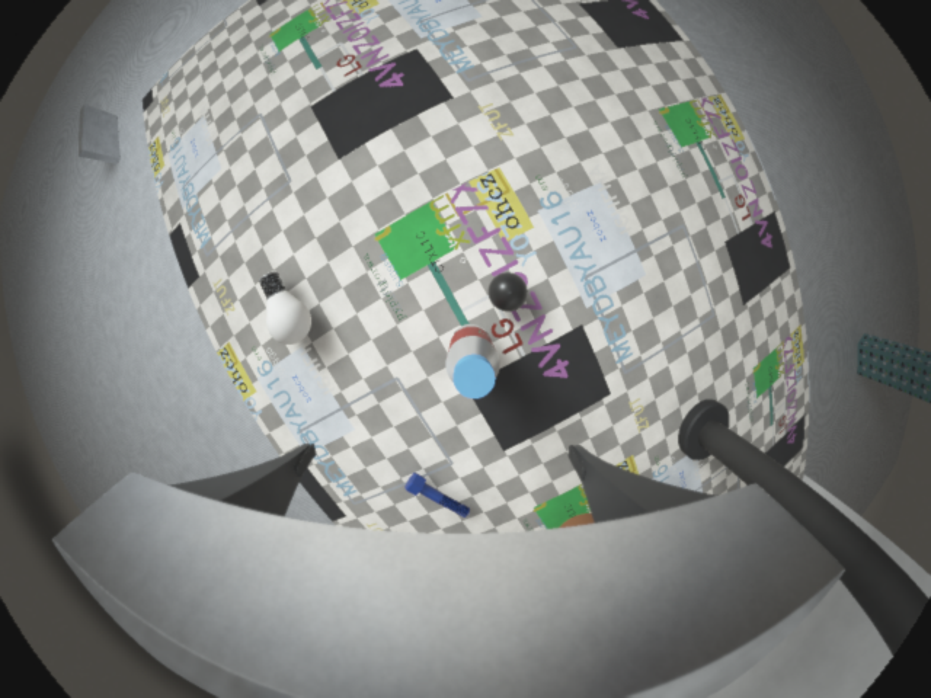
What's the along-axis gap between the gripper tips and the ball, in metres?
Answer: 0.201 m
What is the depth gap between the gripper fingertips and the bulb, along the approach direction only, in metres?
Answer: 0.194 m
how far to the bolt from the fingertips
(in metres)
Answer: 0.292 m
Going 0.3 m along the direction the fingers point: short of the bottle still?
Answer: no
what in-plane offset gets the end effector aligned with the spot at pixel 637,322 in the wrist cam view
(in metres)
Answer: 0.214 m to the right; 0.012 m up
